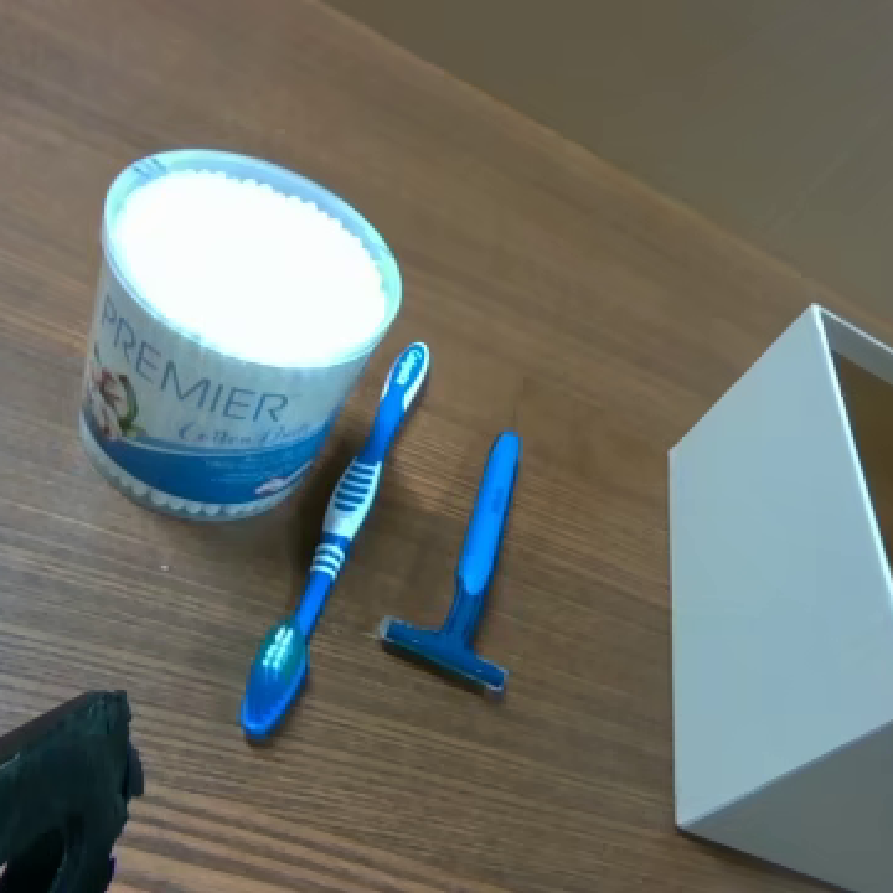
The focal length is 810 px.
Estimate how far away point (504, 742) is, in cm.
25.5
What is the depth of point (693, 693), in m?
0.288
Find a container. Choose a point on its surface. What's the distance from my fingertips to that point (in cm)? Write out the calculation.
Where the fingertips would meet: pixel (517, 733), depth: about 9.5 cm
Container: pixel (202, 420), depth: about 21.7 cm
Ahead = object depth - fingertip depth = 21.7 - 9.5 = 12.2 cm
Right of the fingertips: about -8.6 cm
Down from the fingertips: about -4.1 cm
Total distance = sqrt(ahead^2 + right^2 + down^2) = sqrt(12.2^2 + (-8.6)^2 + (-4.1)^2) = 15.5 cm
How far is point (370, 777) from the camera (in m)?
0.227
